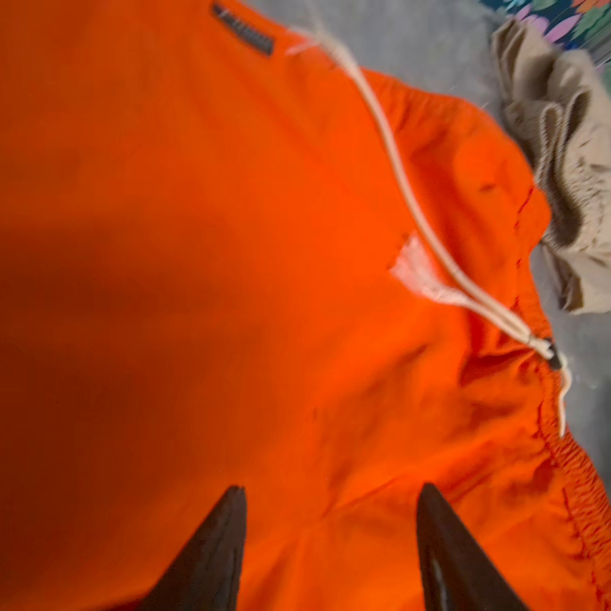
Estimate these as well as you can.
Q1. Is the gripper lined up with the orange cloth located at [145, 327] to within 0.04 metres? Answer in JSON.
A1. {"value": false}

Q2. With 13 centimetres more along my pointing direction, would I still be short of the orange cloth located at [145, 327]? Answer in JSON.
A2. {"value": false}

